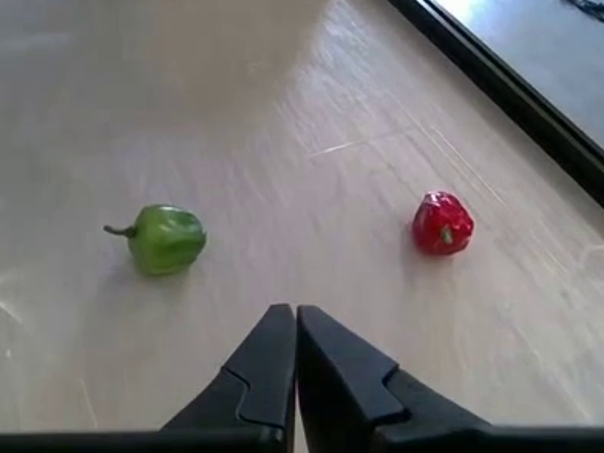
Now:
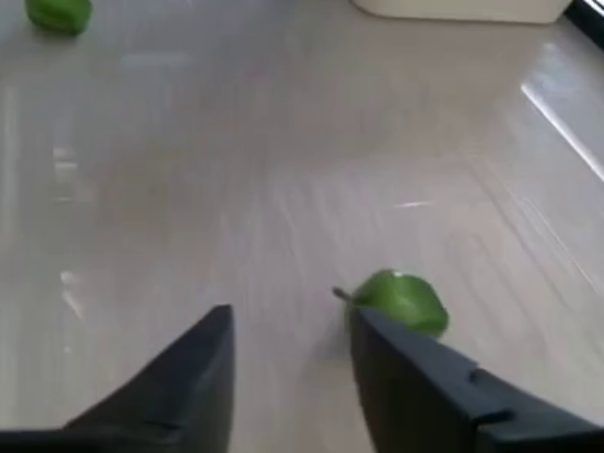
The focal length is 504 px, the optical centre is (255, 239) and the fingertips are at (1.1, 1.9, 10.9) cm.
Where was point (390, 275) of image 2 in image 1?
[156, 210]
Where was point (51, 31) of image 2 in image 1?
out of view
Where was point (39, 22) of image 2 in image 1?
out of view
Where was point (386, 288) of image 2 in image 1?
[150, 220]
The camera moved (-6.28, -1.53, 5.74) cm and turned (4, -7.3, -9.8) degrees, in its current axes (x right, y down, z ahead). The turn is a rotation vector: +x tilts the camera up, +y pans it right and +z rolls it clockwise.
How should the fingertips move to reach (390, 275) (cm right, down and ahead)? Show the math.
In image 1: (156, 210)
Lens distortion: small
With the camera's turn undone = (156, 210) rotated by (-4, 7.3, 9.8) degrees = (225, 235)
Shift in x = 225 - 390 = -165 px
Pixels from centre = 225 - 255 = -30 px
Depth = (focal length × move right - pixels from centre × move ahead) / shift = (504 × (-6.28) - (-30) × 5.74) / (-165) = (-3165.12 - (-172.2)) / (-165) = -2992.92 / (-165) = 18.1 cm
Right of the camera = (x - centre x) × depth / focal length = (390 - 255) × 18.1 / 504 = 4.8 cm
Down from the camera = (y - centre y) × depth / focal length = (275 - 239) × 18.1 / 504 = 1.3 cm
From the fingertips = (right, down, depth) - fingertips = (4.8, 1.3, 18.1) - (1.1, 1.9, 10.9) = (3.7, -0.6, 7.2) cm
Between the fingers? no
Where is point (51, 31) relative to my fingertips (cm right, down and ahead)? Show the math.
In image 1: out of view, so can't triangulate
Depth ≈ 27.2 cm
Right of the camera = (x - centre x) × depth / focal length = (51 - 255) × 27.2 / 504 = -11.0 cm
Down from the camera = (y - centre y) × depth / focal length = (31 - 239) × 27.2 / 504 = -11.2 cm
From the fingertips = (right, down, depth) - fingertips = (-11.0, -11.2, 27.2) - (1.1, 1.9, 10.9) = (-12.1, -13.1, 16.3) cm
Between the fingers? no
